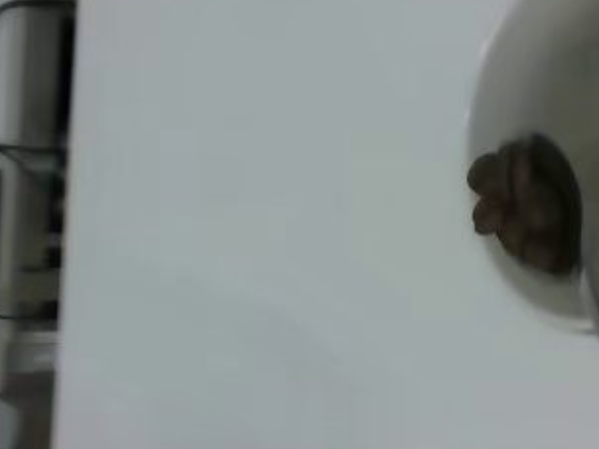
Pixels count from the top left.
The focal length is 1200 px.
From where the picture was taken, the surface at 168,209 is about 25.3 inches away.
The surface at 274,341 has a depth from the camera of 21.0 inches.
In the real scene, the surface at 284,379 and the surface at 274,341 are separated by 0.7 inches, point to point.
